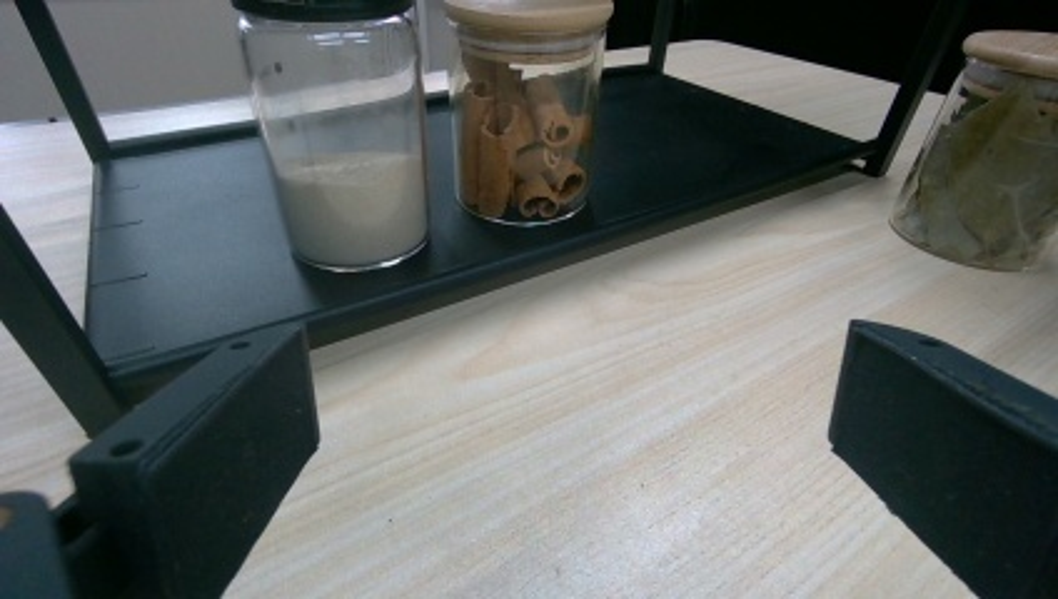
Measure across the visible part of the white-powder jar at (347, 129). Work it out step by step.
Physical size ≈ 5.4 cm
Endpoints: (263, 139), (421, 122)
Apparent size = √((421 - 263)² + (139 - 122)²) = 159 px
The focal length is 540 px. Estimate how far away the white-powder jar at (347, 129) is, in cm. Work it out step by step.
Depth = focal length × physical size / apparent size = 540 × 5.4 / 159 = 18.3 cm
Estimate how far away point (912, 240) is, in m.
0.259
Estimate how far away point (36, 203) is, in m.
0.273
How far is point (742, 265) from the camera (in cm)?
24.1
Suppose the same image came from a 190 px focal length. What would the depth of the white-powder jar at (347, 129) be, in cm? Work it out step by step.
Depth = focal length × physical size / apparent size = 190 × 5.4 / 159 = 6.5 cm
